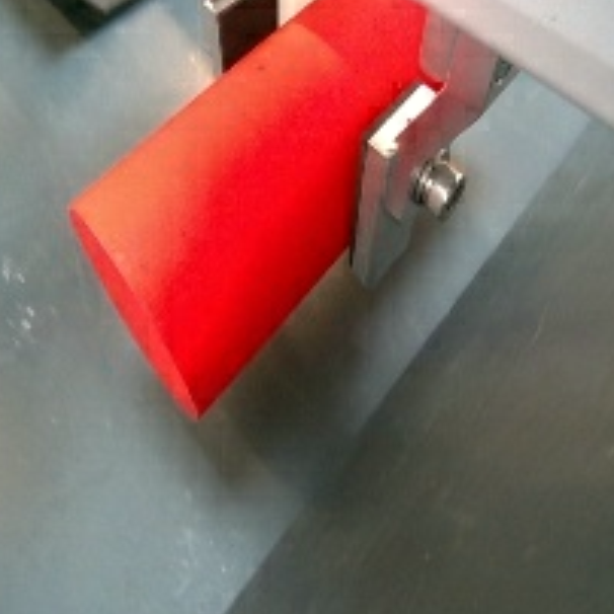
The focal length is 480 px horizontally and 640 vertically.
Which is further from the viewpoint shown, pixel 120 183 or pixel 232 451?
pixel 232 451

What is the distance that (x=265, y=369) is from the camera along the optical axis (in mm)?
165

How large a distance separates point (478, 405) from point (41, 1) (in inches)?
10.62

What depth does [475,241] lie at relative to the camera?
188mm

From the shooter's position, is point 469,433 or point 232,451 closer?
point 469,433

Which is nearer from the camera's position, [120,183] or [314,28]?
[120,183]

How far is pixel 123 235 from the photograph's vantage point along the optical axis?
0.109 m

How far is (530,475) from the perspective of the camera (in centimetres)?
10.0

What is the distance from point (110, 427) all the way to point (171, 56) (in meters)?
0.145

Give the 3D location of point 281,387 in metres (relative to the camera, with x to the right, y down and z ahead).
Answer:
(-0.009, 0.020, 0.162)

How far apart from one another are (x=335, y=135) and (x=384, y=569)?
0.080 meters

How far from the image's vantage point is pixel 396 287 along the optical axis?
0.179m

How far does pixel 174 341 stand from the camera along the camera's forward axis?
11.0cm

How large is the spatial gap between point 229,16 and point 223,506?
0.114 m

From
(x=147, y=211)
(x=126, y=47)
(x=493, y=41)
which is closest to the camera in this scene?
(x=493, y=41)

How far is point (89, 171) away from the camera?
0.200 meters

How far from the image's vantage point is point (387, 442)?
0.136 metres

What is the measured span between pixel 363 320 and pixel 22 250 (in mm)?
135

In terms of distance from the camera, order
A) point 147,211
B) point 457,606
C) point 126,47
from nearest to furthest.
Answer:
point 457,606, point 147,211, point 126,47

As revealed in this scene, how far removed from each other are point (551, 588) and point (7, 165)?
225 millimetres

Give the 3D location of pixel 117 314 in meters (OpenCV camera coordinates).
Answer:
(-0.070, 0.002, 0.172)

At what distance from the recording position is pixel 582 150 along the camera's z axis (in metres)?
0.190

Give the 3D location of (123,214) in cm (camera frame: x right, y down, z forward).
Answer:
(-4.4, -1.7, 11.2)
